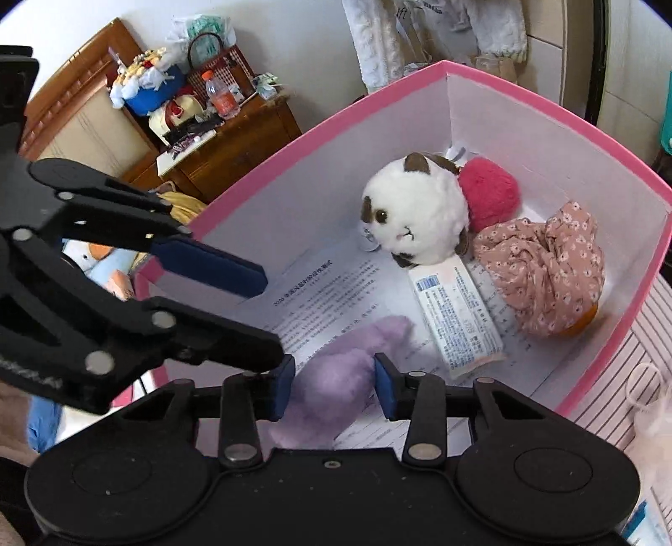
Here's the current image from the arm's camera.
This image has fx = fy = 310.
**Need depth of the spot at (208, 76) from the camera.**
70.5 cm

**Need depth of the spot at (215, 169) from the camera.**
87.9 cm

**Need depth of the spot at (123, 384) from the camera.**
6.6 cm

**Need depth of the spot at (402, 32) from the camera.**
90.1 cm

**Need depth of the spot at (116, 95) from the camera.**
65.7 cm

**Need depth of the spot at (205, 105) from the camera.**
83.2 cm

